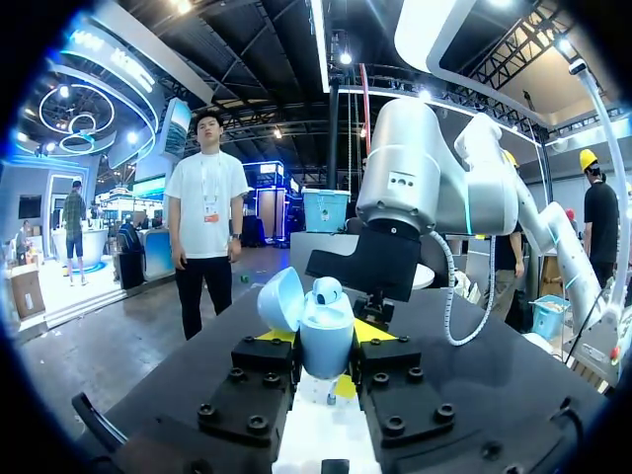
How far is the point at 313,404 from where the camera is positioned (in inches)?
7.33

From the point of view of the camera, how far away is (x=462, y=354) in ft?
0.86

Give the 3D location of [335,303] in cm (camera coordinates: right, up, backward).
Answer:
(0.5, -2.9, -9.6)

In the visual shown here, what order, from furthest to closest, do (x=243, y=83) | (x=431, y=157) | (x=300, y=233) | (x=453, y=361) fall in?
(x=243, y=83) → (x=300, y=233) → (x=453, y=361) → (x=431, y=157)

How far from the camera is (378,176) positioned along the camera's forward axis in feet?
0.69

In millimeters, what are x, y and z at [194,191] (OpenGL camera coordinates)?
(-711, 275, -940)

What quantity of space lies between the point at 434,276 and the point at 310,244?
0.82 meters

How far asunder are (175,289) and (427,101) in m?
4.78

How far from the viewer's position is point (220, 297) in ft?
3.61

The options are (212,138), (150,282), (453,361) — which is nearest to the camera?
(453,361)

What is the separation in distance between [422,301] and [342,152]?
201.66 inches

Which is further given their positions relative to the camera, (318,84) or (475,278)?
(318,84)

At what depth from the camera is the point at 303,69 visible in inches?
111.37

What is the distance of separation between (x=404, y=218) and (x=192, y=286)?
1.18 meters

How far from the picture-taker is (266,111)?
430.8 cm

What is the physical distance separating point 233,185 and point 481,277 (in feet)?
7.07

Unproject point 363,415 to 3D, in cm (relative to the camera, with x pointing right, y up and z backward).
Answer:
(4.2, -19.1, -16.7)

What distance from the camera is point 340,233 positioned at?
1.46 m

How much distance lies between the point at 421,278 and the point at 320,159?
5626 millimetres

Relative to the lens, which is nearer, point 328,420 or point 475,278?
point 328,420

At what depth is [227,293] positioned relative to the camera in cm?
113.2

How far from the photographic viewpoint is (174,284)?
2406 millimetres

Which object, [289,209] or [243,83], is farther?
[289,209]
